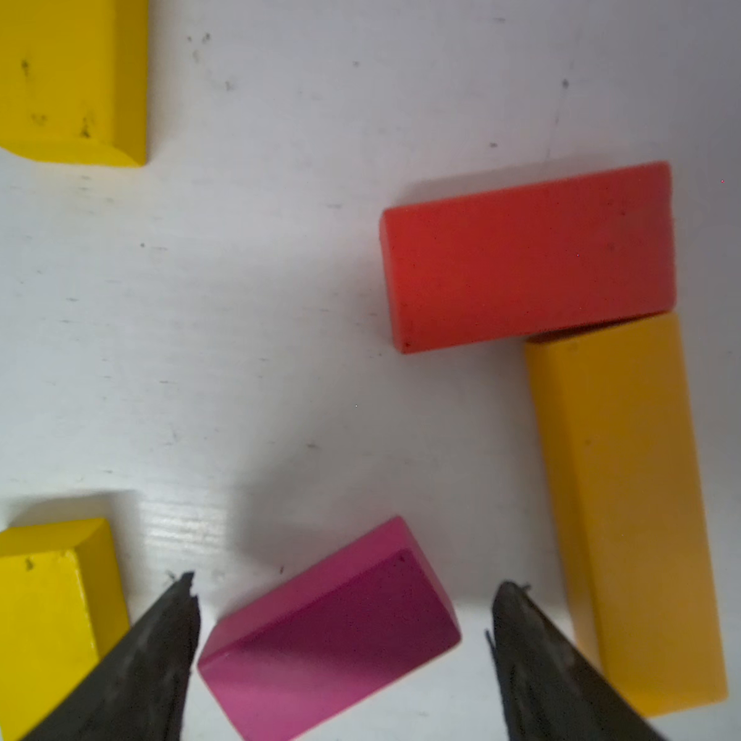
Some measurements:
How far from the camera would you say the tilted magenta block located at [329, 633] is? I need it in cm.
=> 9.6 cm
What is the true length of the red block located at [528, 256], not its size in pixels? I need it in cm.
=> 6.2 cm
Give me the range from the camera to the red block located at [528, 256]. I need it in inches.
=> 3.5 in
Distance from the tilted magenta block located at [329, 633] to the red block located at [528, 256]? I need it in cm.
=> 9.0 cm
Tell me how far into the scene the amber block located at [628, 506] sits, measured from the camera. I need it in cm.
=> 9.5 cm
